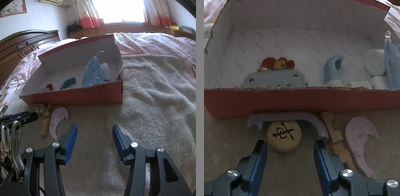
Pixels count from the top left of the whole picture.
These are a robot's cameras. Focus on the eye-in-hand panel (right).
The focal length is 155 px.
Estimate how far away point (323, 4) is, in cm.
20.3
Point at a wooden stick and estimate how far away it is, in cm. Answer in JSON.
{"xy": [335, 136], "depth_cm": 14.0}
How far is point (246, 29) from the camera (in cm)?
22.3
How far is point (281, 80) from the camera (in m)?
0.152
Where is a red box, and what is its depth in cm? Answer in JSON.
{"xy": [308, 100], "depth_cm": 12.9}
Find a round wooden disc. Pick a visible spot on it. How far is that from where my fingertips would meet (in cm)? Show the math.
Where the fingertips would meet: pixel (291, 144), depth ~ 13.1 cm
Round wooden disc: pixel (283, 135), depth ~ 13.2 cm
Forward = object depth - fingertip depth = 13.2 - 13.1 = 0.1 cm
Right of the fingertips ~ -0.6 cm
Down from the fingertips ~ -0.8 cm
Straight-line distance = sqrt(forward**2 + right**2 + down**2) = sqrt(0.1**2 + (-0.6)**2 + (-0.8)**2) = 1.0 cm
